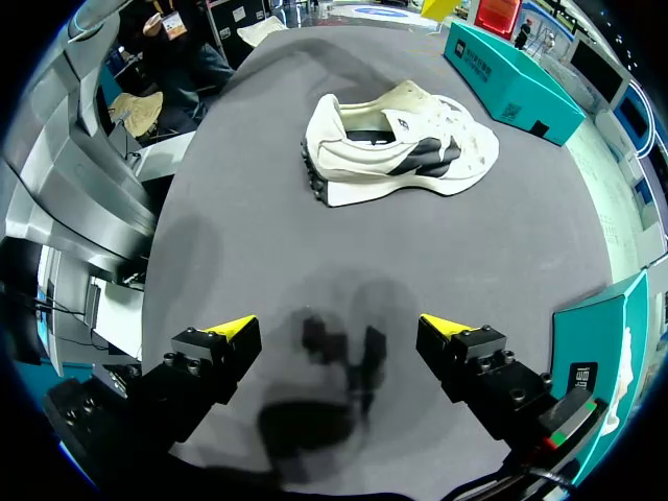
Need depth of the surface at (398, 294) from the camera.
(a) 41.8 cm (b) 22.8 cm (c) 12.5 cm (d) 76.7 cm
(b)
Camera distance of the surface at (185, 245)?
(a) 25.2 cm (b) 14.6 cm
(a)
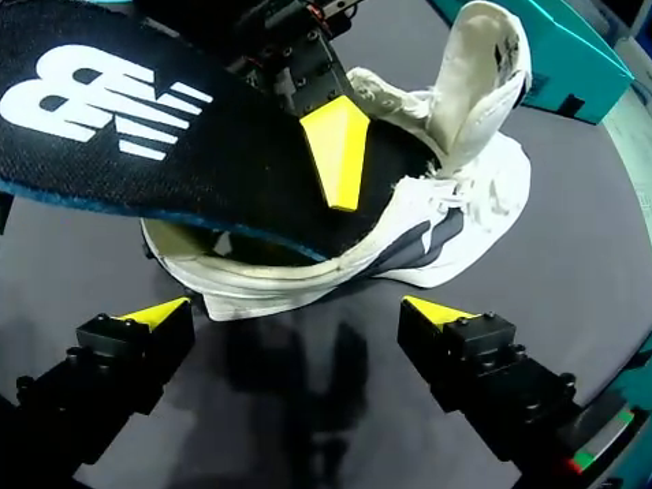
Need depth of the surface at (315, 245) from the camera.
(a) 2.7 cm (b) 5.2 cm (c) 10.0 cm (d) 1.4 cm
(c)
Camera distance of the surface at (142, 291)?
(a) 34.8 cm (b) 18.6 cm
(b)
